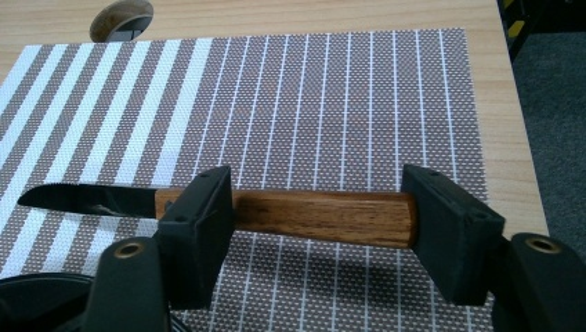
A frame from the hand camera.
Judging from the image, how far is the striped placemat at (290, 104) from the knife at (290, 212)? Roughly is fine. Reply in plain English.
The striped placemat at (290, 104) and the knife at (290, 212) are 9 centimetres apart.

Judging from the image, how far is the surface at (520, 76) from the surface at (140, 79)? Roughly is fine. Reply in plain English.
The surface at (520, 76) and the surface at (140, 79) are 114 centimetres apart.

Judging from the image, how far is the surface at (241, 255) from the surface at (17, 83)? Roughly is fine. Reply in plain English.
The surface at (241, 255) and the surface at (17, 83) are 21 centimetres apart.

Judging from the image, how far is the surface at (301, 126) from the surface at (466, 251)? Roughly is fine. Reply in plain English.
The surface at (301, 126) and the surface at (466, 251) are 11 centimetres apart.

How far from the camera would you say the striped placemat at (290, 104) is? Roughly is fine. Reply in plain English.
The camera is separated from the striped placemat at (290, 104) by 17 centimetres.

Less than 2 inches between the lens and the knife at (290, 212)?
no

